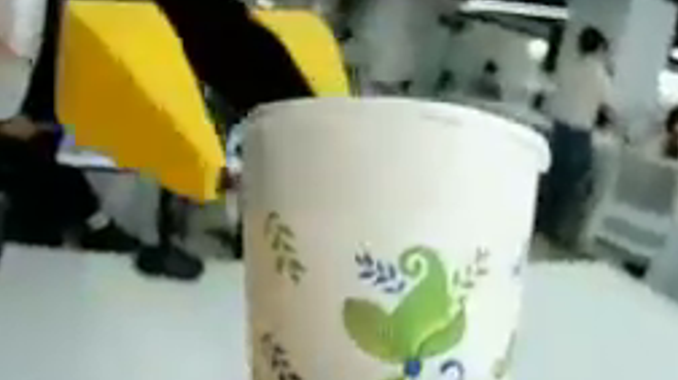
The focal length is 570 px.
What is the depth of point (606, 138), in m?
3.587
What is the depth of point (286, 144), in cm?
9.1
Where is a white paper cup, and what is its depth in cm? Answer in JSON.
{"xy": [391, 208], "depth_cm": 8.7}
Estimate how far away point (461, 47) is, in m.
5.106
